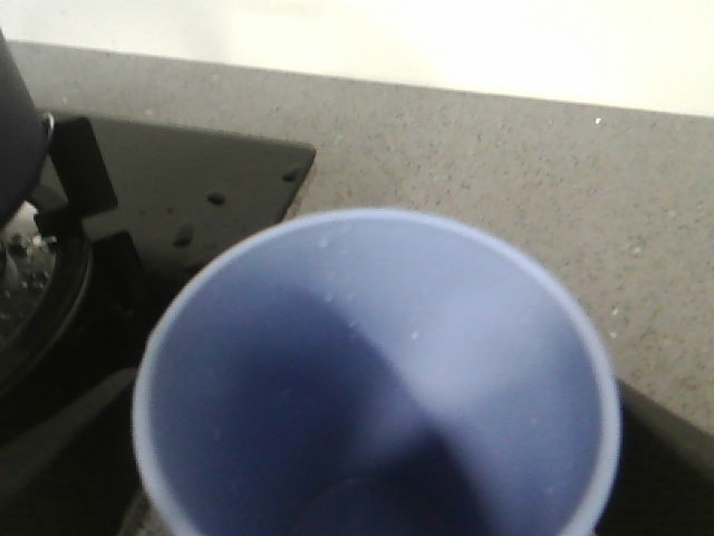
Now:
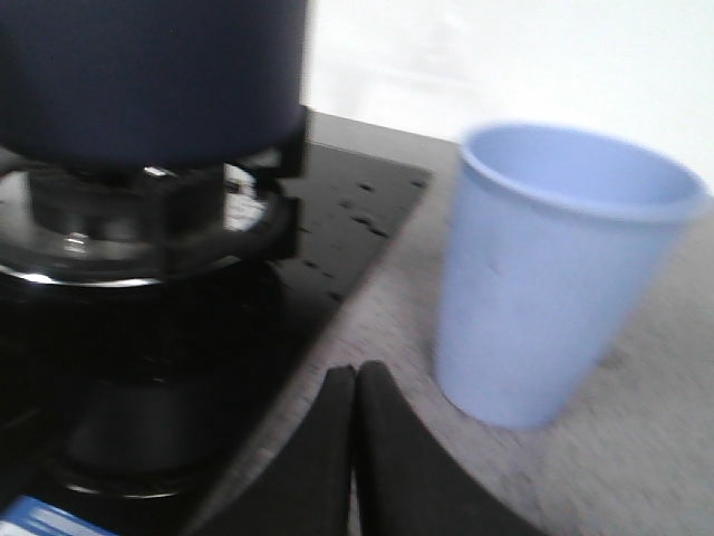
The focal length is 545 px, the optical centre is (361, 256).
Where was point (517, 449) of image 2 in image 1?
out of view
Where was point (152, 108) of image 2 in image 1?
out of view
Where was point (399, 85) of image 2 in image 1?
[269, 13]
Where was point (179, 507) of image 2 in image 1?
out of view
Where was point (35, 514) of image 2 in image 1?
out of view
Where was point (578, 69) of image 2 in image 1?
out of view
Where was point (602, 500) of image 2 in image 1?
out of view
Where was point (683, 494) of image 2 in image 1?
out of view
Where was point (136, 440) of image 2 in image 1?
out of view
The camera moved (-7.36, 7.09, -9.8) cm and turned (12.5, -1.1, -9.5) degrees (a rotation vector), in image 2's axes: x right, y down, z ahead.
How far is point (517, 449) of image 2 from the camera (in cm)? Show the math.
Match in image 1: out of view, so can't triangulate
Estimated depth ≈ 21.0 cm
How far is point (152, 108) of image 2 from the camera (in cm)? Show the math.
Match in image 1: out of view, so can't triangulate
Estimated depth ≈ 22.0 cm
